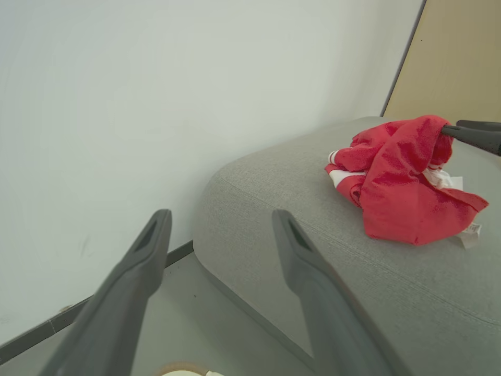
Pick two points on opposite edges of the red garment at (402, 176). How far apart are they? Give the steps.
Real span ≈ 17.3 cm
Edges: (377, 126), (434, 241)
Span in pixels = sqrt((434 - 377)^2 + (241 - 126)^2) = 128 px
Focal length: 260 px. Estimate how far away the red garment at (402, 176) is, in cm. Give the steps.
Depth = focal length * real span / span in pixels = 260 * 17.3 / 128 = 35.1 cm
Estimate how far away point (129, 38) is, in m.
0.38
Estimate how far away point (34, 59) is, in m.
0.31
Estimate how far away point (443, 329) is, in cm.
28.2
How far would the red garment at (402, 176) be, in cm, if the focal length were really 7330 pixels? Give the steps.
Depth = focal length * real span / span in pixels = 7330 * 17.3 / 128 = 990.7 cm
